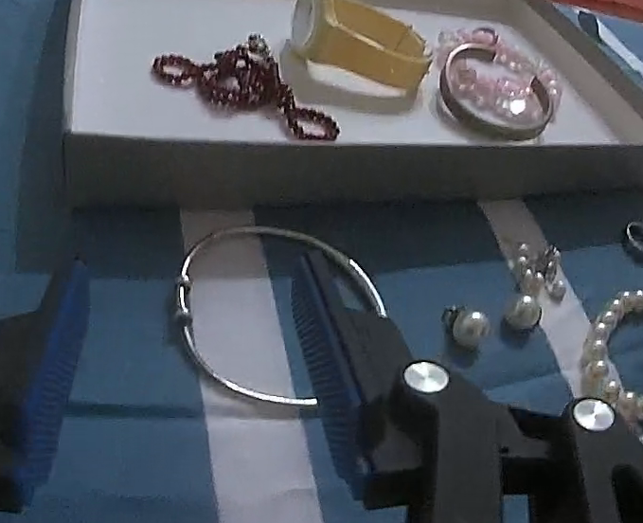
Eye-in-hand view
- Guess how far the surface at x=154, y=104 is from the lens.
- Somewhere near 242 mm.
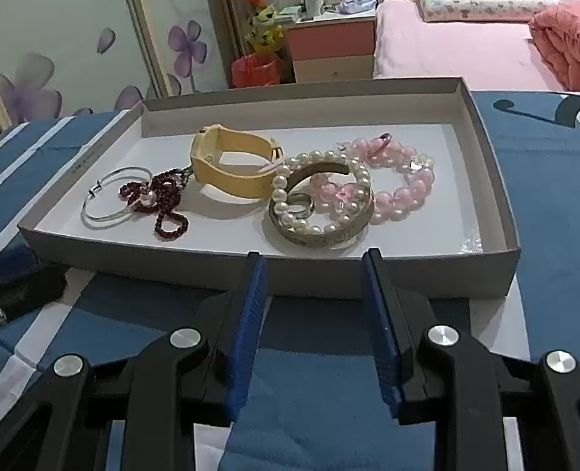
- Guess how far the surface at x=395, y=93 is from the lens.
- Somewhere near 322 mm.
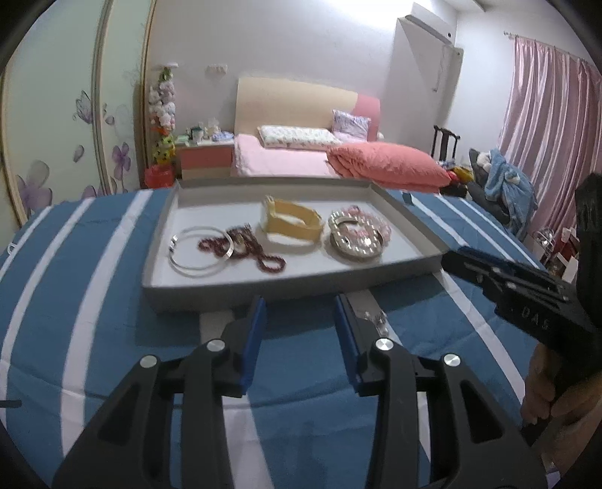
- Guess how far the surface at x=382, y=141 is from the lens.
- Somewhere near 2325 mm.
